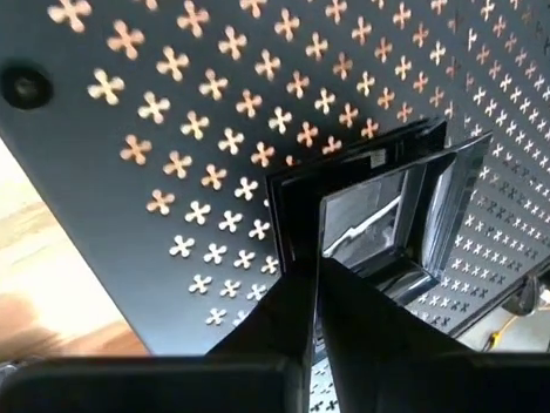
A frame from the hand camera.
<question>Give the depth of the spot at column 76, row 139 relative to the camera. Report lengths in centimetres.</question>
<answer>Approximately 8.6 cm.</answer>
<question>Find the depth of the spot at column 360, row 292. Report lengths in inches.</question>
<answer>Approximately 3.2 in.</answer>
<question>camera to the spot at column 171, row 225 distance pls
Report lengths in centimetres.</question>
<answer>Approximately 10.7 cm.</answer>
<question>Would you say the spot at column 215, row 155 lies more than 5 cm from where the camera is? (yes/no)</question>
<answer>Yes.</answer>
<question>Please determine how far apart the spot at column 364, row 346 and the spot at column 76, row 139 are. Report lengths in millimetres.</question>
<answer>Approximately 75 mm.</answer>
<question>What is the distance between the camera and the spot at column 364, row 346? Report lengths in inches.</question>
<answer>Approximately 2.6 in.</answer>
